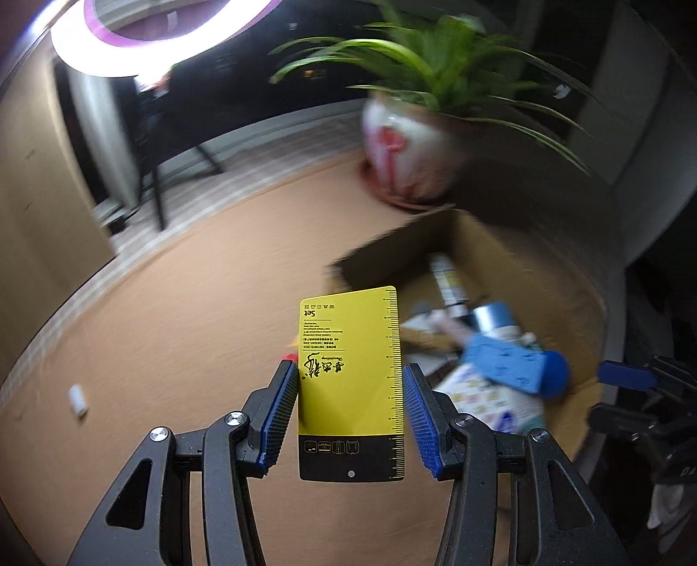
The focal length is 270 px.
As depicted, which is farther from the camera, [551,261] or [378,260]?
[551,261]

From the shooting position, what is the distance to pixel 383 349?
11.9 cm

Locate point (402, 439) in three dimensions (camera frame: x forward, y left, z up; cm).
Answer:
(9.7, -2.2, -5.8)

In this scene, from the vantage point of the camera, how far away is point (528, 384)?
182 millimetres

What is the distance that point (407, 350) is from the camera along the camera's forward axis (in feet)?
0.68

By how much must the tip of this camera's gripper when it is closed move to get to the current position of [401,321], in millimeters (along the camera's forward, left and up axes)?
(117, -49, 12)

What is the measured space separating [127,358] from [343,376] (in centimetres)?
24.0

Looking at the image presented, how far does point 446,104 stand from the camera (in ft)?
0.76

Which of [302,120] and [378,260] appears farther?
[302,120]

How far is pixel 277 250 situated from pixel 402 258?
13.4 centimetres

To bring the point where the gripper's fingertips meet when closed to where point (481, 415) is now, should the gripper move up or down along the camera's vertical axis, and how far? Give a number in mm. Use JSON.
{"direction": "down", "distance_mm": 53}

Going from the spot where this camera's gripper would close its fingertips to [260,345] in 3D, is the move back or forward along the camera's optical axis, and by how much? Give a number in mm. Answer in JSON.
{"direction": "forward", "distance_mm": 96}

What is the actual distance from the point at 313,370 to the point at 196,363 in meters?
0.16

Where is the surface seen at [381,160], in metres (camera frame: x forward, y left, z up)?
(0.303, -0.039, 0.170)

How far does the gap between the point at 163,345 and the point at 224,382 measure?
79mm

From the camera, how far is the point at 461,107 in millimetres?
233

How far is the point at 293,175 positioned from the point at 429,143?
210 mm

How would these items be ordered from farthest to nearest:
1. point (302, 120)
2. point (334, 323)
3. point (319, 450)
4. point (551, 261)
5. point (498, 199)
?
1. point (302, 120)
2. point (498, 199)
3. point (551, 261)
4. point (334, 323)
5. point (319, 450)

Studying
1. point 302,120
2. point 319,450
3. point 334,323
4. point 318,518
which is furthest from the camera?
point 302,120

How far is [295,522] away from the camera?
14.9 centimetres

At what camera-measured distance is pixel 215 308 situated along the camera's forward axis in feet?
0.79

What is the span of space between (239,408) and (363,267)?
0.16m

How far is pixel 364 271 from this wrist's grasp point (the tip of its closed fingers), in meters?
0.12

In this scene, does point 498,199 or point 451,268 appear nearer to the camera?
point 451,268

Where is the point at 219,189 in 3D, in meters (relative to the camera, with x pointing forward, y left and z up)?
(0.341, 0.194, 0.159)

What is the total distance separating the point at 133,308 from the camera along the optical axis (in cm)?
22.6

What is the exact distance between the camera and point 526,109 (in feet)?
2.97
